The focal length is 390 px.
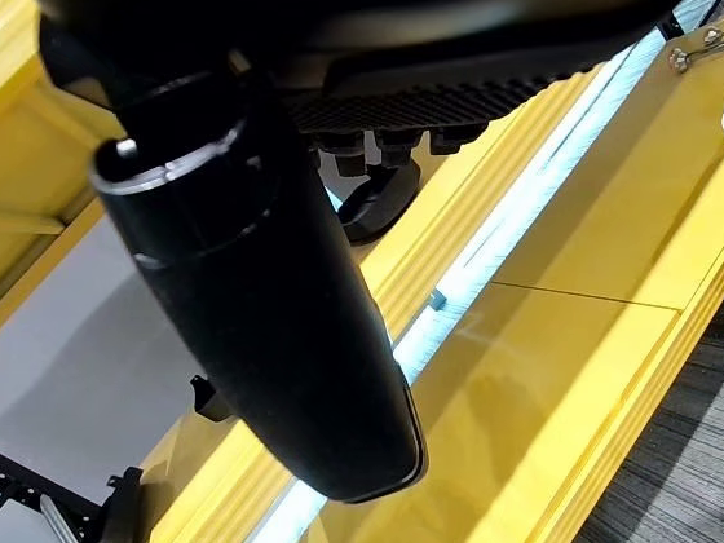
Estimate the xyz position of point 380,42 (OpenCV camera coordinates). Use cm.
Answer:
(0.2, -3.0, 5.2)

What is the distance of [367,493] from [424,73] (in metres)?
0.084

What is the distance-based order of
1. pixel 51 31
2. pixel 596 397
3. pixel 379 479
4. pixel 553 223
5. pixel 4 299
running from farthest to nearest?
pixel 553 223
pixel 4 299
pixel 596 397
pixel 379 479
pixel 51 31

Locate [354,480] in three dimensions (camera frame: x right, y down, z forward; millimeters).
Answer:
(-2, 44, 83)

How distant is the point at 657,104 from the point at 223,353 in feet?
3.727

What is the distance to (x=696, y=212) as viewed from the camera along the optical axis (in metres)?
0.599

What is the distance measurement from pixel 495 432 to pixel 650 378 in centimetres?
21.8

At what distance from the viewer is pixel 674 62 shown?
36.82 inches

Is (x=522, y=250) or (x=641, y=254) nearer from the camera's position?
(x=641, y=254)

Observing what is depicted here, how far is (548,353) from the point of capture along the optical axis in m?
0.622

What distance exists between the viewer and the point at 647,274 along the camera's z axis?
1.925 ft

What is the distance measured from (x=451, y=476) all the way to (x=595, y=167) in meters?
0.737

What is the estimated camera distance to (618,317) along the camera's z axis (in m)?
0.570

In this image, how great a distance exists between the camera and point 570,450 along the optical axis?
19.06 inches

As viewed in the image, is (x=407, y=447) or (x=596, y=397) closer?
(x=407, y=447)

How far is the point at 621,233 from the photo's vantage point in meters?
0.690

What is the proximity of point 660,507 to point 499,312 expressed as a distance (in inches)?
15.48

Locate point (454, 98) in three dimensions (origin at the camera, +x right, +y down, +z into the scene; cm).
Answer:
(1.5, -2.9, 6.6)

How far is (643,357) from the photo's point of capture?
1.644ft

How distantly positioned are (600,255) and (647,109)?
46.2cm

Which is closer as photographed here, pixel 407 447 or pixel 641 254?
pixel 407 447

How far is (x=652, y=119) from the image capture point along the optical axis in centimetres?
86.1

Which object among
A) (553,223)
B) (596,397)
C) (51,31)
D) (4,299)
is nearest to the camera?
(51,31)
